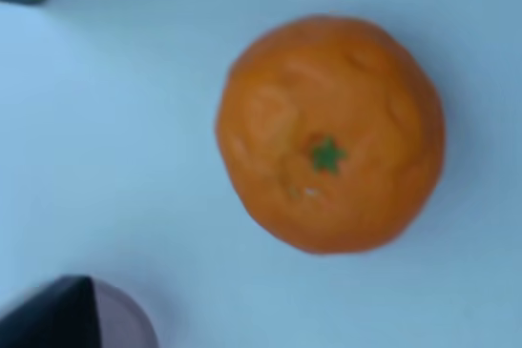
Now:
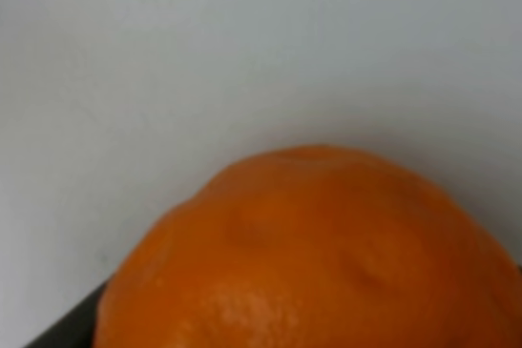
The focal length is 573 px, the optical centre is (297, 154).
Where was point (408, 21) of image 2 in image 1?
out of view
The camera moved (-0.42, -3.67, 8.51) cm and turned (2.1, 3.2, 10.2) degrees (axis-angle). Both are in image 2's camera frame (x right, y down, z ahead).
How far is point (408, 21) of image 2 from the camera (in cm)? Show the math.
In image 1: out of view, so can't triangulate
Estimated depth ≈ 12.2 cm
